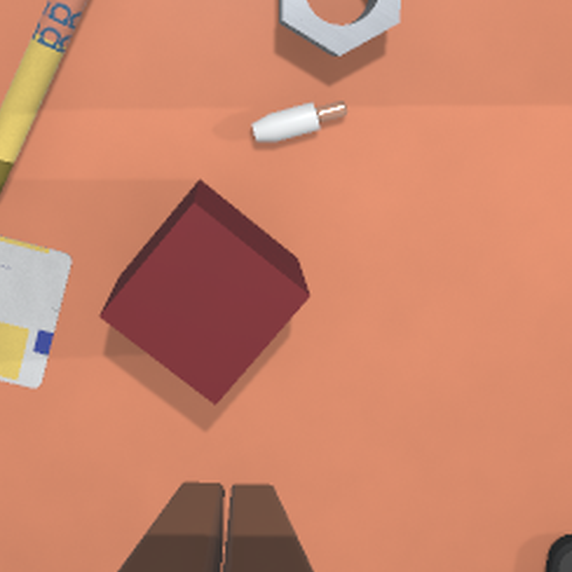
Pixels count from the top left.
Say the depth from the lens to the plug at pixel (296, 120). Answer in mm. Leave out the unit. 266
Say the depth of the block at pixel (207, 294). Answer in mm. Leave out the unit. 243
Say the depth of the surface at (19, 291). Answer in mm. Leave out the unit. 286
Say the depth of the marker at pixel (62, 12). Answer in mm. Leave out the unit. 248
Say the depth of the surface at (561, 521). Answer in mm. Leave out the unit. 329
